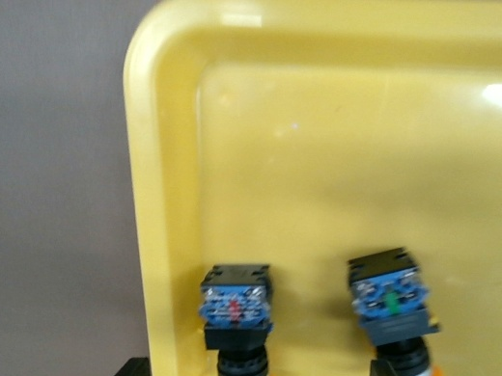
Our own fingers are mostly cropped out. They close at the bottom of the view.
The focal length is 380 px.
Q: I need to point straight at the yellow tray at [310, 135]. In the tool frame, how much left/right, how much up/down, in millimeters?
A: Right by 22mm, then up by 105mm.
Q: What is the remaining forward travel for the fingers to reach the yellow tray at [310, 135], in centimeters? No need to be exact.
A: Around 3cm.
